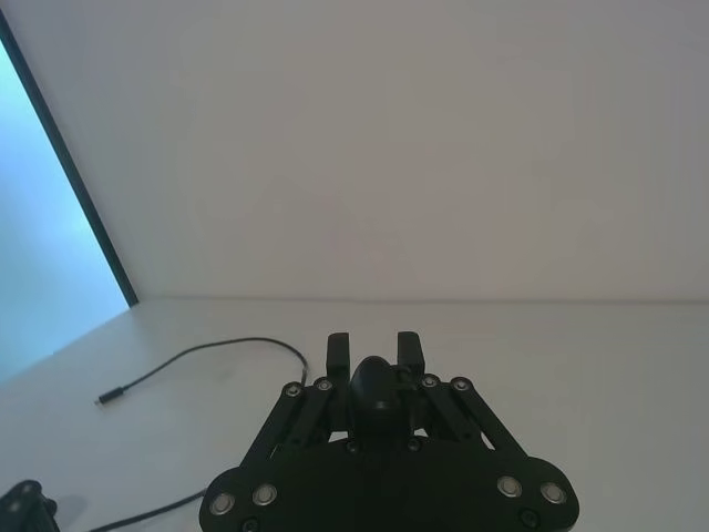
Give the depth of the surface at (681, 491) relative to the camera.
29.7 cm
I'd like the distance from the camera to the small plug seen at (108, 399).
57.1 cm
Depth of the surface at (374, 286) from the viewer?
71.3 cm
In this picture, how far from the camera is the surface at (238, 116)?
66.2 cm
Tell me the distance from the viewpoint to the surface at (465, 220).
59.9 cm
distance camera the surface at (12, 343)
124.9 cm
At what distance from the camera does the surface at (134, 360) appear?
66.3 cm
Is the surface at (186, 24) at less than 140 cm from the camera? Reply YES or NO.
YES
